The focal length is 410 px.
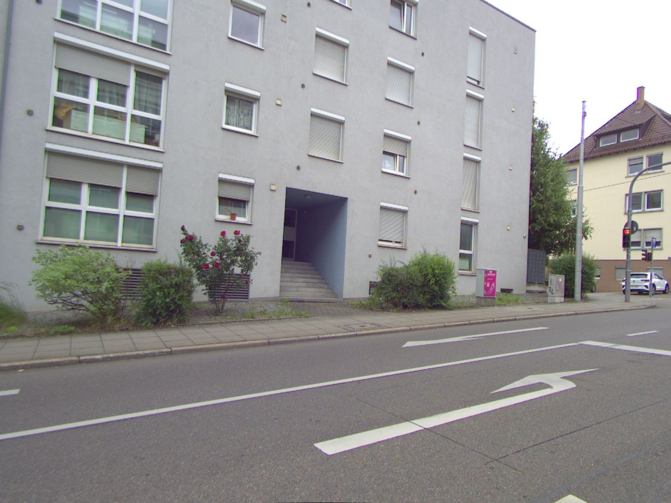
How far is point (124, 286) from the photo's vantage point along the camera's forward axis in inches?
369

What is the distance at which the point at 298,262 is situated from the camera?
54.9ft

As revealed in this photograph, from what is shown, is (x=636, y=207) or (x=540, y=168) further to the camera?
(x=636, y=207)

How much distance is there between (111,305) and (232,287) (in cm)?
412

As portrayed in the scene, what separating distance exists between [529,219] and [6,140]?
72.5 feet

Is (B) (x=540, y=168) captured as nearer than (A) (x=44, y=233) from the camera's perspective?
No

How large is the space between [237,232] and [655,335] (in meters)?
10.8

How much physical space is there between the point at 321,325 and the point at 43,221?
755 cm

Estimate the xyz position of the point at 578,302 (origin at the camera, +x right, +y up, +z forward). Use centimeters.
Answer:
(914, -186, 1584)

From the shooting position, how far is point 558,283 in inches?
674

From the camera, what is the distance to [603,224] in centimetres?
3611

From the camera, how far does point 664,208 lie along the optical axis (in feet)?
107

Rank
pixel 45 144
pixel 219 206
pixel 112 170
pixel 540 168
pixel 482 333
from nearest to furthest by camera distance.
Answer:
pixel 482 333
pixel 45 144
pixel 112 170
pixel 219 206
pixel 540 168

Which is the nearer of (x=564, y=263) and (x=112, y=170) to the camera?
(x=112, y=170)

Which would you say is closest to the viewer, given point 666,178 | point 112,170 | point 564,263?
point 112,170

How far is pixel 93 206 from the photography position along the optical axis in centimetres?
1087

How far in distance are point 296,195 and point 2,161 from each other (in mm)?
8887

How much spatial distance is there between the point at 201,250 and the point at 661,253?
116 ft

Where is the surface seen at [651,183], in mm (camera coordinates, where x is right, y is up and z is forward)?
(24914, 5126, 33452)

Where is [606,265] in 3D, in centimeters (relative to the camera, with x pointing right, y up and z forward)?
(2292, -113, 3572)

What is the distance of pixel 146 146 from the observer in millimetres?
11433

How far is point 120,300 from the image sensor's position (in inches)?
360

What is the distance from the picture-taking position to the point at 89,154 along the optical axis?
35.0 ft
